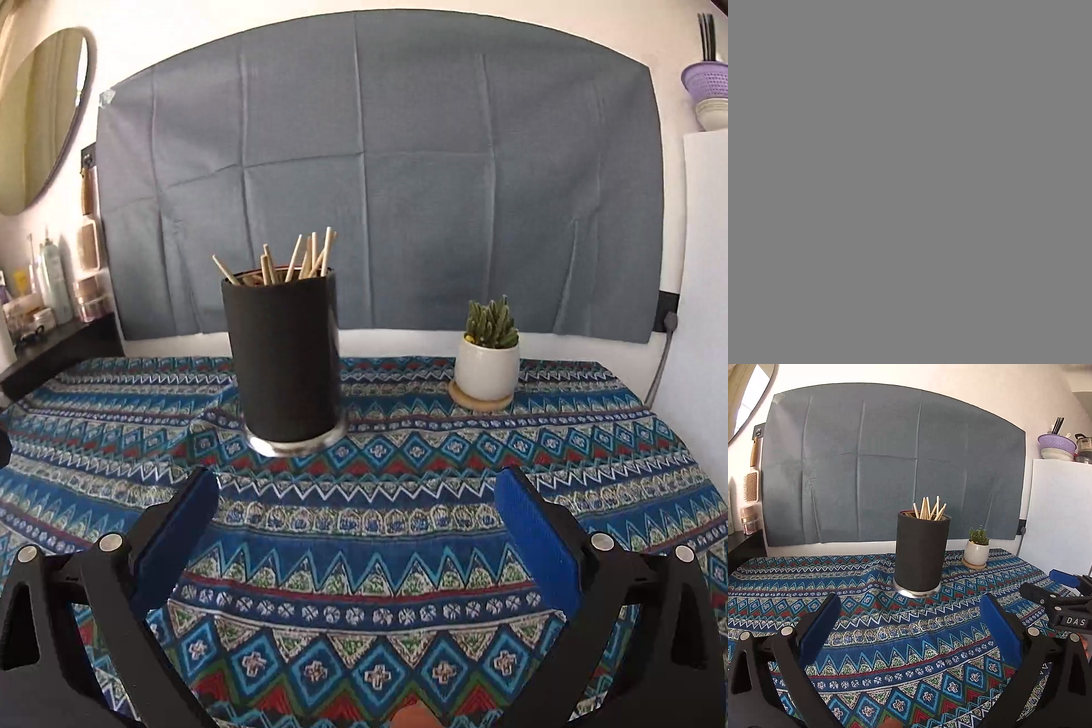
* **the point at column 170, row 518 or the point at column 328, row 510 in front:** the point at column 170, row 518
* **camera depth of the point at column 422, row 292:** 56.5 cm
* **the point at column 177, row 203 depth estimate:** 52.8 cm
